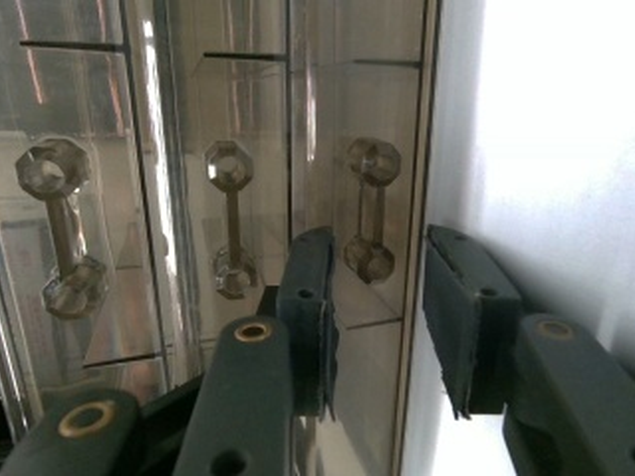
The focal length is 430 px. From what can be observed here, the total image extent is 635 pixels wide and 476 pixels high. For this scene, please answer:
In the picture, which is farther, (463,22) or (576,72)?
(463,22)

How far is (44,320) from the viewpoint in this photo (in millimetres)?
84

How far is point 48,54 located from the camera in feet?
0.24

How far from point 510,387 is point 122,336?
7.4 cm

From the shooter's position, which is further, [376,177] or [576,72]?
[376,177]

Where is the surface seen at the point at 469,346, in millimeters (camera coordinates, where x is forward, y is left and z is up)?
(69, -25, -18)

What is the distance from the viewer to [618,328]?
6.8 centimetres

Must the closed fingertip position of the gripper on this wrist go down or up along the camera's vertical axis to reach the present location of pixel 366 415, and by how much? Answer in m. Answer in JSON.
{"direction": "down", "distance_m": 0.043}

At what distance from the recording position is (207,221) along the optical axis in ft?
0.28

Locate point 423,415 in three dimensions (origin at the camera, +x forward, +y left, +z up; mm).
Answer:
(118, -30, -49)

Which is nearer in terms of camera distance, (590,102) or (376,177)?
(590,102)

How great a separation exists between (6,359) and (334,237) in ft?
0.22

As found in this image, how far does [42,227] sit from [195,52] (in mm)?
41

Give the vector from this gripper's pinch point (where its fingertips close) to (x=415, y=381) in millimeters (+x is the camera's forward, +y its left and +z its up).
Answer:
(7, -13, -33)

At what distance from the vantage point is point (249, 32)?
7.9 cm

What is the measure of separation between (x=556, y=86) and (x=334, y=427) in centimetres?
9.9

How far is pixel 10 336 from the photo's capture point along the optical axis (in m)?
0.08

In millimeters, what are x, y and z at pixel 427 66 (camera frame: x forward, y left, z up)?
(92, -24, 37)

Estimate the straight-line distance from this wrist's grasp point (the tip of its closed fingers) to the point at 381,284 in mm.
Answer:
10

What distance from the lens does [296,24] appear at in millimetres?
81

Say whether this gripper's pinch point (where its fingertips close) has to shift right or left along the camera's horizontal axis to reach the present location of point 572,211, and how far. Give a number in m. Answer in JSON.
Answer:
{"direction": "right", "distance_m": 0.030}

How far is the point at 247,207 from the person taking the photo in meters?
0.09

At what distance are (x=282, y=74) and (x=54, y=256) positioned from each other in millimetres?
54

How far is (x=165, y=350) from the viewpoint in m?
0.09
